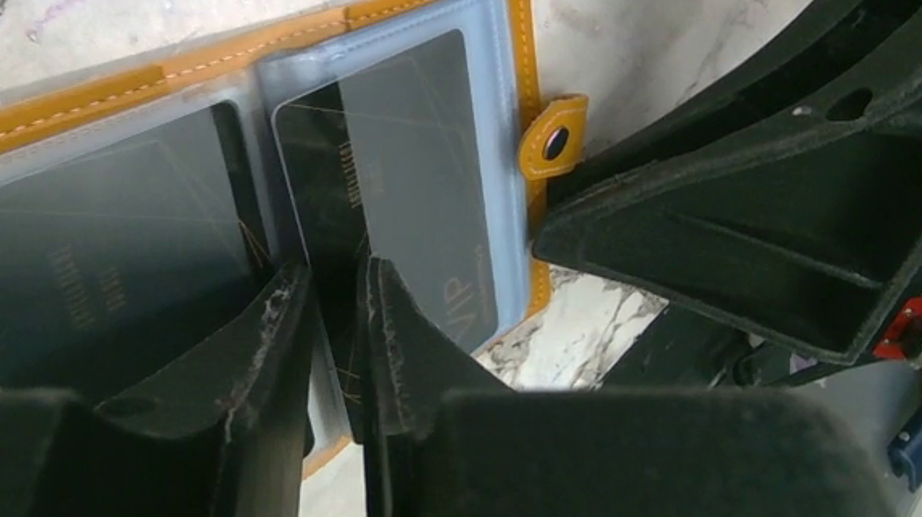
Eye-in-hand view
Input: Side of the black credit card @ (103, 253) with respect to the end effector: left or right?
(a) right
(b) left
Output: (b) left
